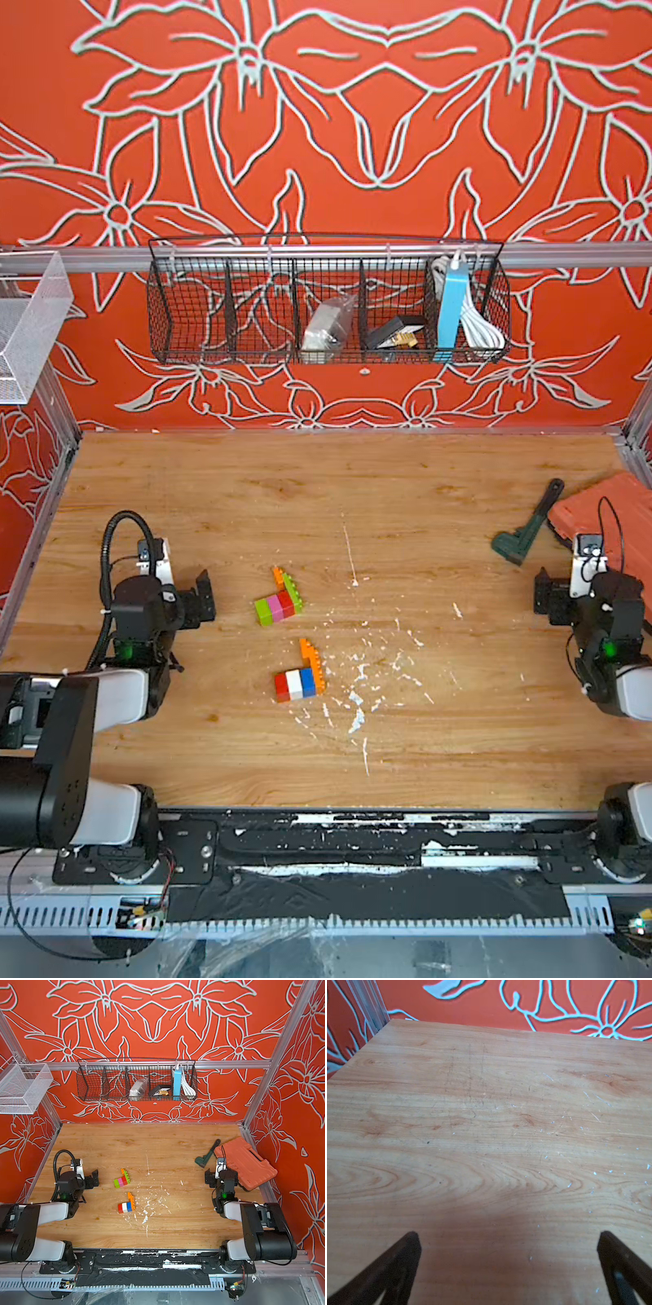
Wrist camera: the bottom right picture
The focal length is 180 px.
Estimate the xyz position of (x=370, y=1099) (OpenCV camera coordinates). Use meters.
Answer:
(-0.160, -0.055, 0.264)

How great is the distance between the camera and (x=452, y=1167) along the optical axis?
197mm

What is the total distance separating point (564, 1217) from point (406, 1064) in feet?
1.03

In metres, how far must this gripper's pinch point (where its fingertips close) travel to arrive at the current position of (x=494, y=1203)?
0.08

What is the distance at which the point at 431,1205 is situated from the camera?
175mm

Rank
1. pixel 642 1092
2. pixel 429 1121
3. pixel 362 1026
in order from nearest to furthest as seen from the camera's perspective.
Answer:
pixel 429 1121, pixel 642 1092, pixel 362 1026

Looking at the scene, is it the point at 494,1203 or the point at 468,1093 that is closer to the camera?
the point at 494,1203

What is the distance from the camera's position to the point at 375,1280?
7.5 cm

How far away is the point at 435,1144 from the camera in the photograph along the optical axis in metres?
0.21

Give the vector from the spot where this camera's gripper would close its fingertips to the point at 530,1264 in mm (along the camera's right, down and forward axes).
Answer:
(23, 42, 47)

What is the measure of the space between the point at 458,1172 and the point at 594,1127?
0.17 m

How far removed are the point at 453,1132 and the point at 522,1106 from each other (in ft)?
0.32

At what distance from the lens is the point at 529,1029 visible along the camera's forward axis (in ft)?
1.26

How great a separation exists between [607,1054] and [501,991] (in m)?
0.23

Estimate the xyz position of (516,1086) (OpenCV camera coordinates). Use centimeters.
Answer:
(4.2, -8.0, 27.3)

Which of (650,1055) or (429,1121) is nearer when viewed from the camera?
(429,1121)

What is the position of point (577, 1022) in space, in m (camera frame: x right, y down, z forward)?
(0.190, -0.242, 0.366)

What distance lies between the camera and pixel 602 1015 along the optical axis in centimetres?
35.5

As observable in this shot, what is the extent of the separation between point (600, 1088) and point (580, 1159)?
0.463 ft

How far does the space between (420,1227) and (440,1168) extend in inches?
2.13

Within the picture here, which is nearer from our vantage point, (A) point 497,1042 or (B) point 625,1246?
(B) point 625,1246

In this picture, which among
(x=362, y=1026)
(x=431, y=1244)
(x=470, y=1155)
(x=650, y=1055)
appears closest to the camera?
(x=431, y=1244)

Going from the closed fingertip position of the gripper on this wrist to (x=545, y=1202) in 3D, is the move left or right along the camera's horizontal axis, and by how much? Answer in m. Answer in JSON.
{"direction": "right", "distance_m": 0.044}

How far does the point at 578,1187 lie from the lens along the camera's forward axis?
0.581 feet

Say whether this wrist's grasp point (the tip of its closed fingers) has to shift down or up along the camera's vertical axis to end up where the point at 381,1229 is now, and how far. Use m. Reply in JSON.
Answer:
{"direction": "down", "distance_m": 0.021}

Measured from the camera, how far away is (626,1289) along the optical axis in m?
0.07

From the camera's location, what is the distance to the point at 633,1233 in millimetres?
150
